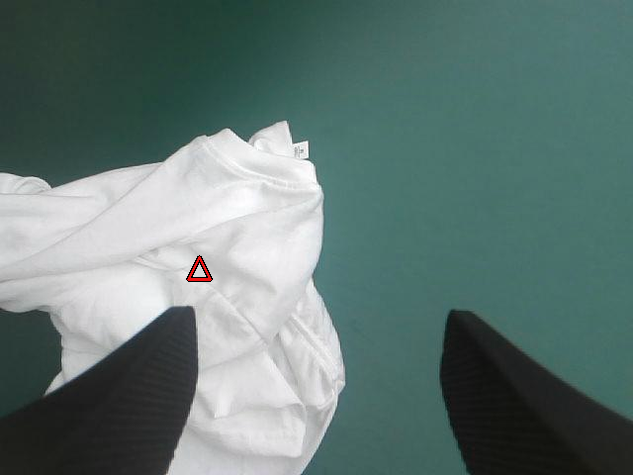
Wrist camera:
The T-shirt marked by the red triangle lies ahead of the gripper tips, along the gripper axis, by 21.5 cm.
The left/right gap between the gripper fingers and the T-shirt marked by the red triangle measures 8.6 cm left.
